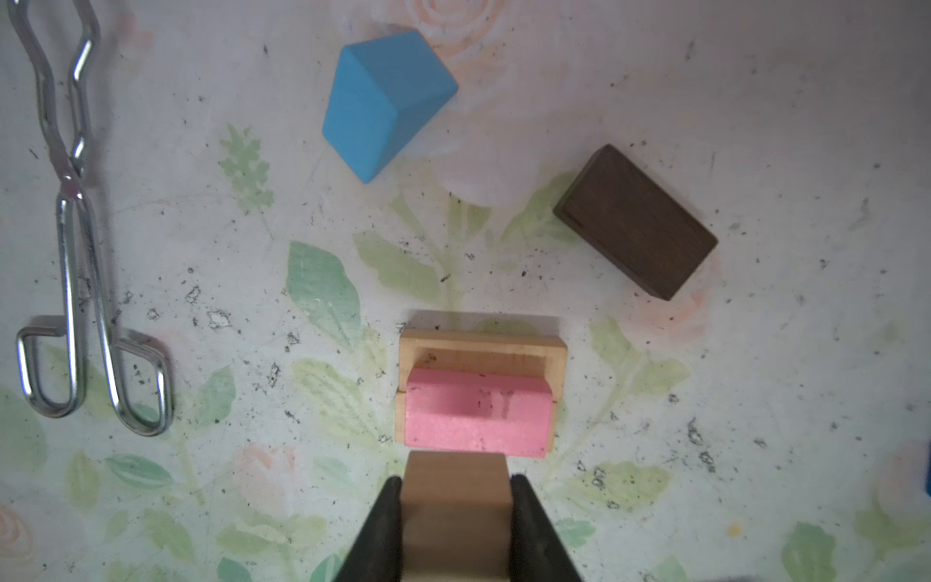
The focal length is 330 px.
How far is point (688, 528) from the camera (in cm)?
17.6
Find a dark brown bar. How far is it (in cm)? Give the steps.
Position in the image: (634, 222)
Endpoints: (578, 175), (693, 272)
Apparent size = √((693 - 578)² + (272 - 175)²) = 150 px
Physical size ≈ 6.1 cm
Distance from the camera = focal length × physical size / apparent size = 330 × 6.1 / 150 = 13.4 cm
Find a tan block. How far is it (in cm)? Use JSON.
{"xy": [456, 508], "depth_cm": 8.0}
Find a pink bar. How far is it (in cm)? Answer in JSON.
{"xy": [475, 418], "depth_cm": 13.6}
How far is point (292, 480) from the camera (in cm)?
17.9
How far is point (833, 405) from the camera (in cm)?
15.9
